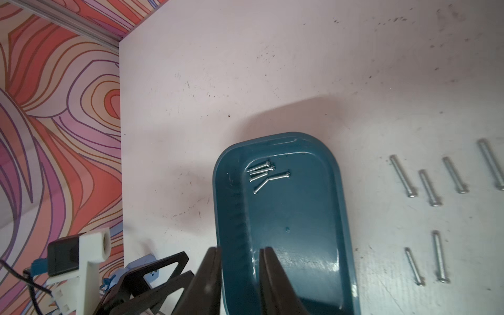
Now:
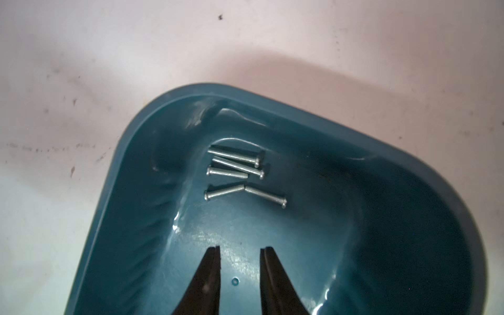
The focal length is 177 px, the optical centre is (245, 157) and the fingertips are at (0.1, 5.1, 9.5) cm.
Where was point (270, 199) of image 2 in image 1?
[281, 178]
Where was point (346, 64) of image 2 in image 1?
[284, 100]
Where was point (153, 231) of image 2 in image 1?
[239, 219]
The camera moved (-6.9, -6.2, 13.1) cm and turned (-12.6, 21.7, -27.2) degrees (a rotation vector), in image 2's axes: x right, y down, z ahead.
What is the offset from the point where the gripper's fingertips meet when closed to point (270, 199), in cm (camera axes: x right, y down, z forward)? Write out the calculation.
Same point in image 1: (281, 178)
Lens distortion: small
With the camera's turn undone = (281, 178) rotated by (12.6, -21.7, 27.2) degrees = (211, 138)
Shift in y = 138 - 199 = -61 px
Pixels from centre = 138 - 157 = -19 px
Depth = (focal length * move down - pixels from centre * move ahead) / shift = (177 * (-6.2) - (-19) * 13.1) / (-61) = (-1097.4 - (-248.9)) / (-61) = -848.5 / (-61) = 13.9 cm
Right of the camera: about 2.0 cm
Down from the camera: about 3.1 cm
Offset = (right, down, depth) - fingertips = (2.0, 3.1, 13.9) - (0.1, 5.1, 9.5) = (1.9, -2.0, 4.4) cm
Between the fingers? no
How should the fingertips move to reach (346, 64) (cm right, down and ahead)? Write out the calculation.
Same point in image 1: (284, 100)
Lens distortion: small
With the camera's turn undone = (284, 100) rotated by (12.6, -21.7, 27.2) degrees = (251, 68)
Shift in x = 251 - 346 = -95 px
Pixels from centre = 251 - 245 = 6 px
Depth = (focal length * move right - pixels from centre * move ahead) / shift = (177 * (-6.9) - 6 * 13.1) / (-95) = (-1221.3 - 78.6) / (-95) = -1299.9 / (-95) = 13.7 cm
Right of the camera: about 7.9 cm
Down from the camera: about -6.7 cm
Offset = (right, down, depth) - fingertips = (7.9, -6.7, 13.7) - (0.1, 5.1, 9.5) = (7.8, -11.8, 4.2) cm
Between the fingers? no
